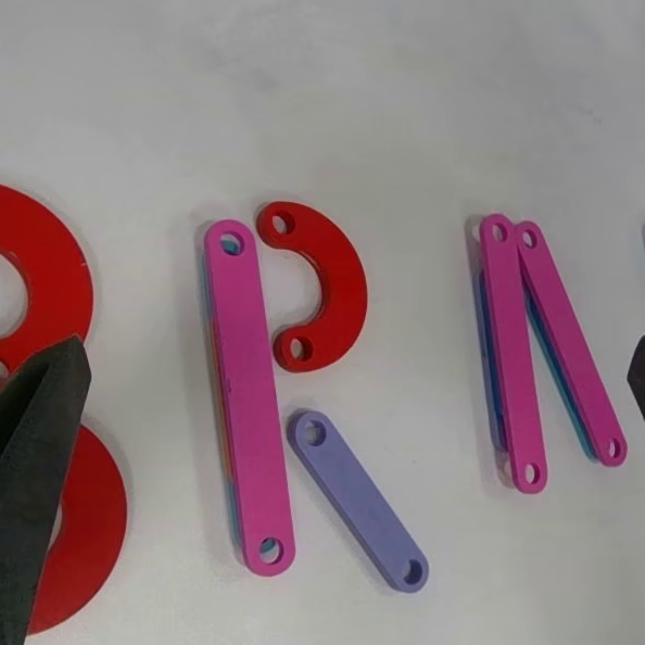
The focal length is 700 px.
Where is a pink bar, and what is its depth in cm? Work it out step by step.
Location: (235, 280)
Edges: (228, 221), (270, 574)
Size in pixels = sqrt((270 - 228)^2 + (574 - 221)^2) = 355 px
Real size: about 13.0 cm
Distance = focal length * real size / size in pixels = 700 * 13.0 / 355 = 25.6 cm
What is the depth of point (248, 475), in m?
0.252
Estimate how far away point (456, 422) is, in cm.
31.6
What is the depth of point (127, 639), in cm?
23.4
